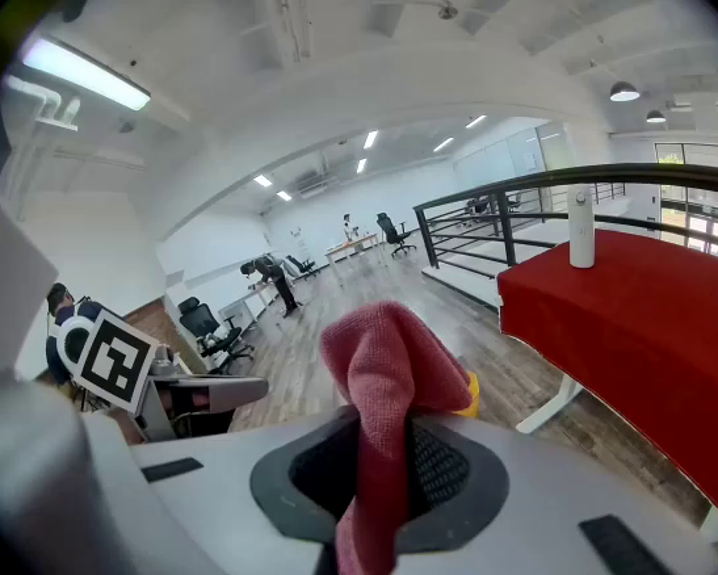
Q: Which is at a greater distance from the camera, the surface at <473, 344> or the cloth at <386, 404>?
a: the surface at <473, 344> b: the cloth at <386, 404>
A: a
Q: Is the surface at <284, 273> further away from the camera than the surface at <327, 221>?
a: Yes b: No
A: b
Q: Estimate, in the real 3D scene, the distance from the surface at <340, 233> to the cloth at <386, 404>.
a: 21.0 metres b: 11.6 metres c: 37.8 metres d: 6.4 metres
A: d
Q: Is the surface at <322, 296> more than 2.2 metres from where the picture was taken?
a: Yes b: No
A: a
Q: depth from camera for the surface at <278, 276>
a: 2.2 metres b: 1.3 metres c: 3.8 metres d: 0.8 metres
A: c
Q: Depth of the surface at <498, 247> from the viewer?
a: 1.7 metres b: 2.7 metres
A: b
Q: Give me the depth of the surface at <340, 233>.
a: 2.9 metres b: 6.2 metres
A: b
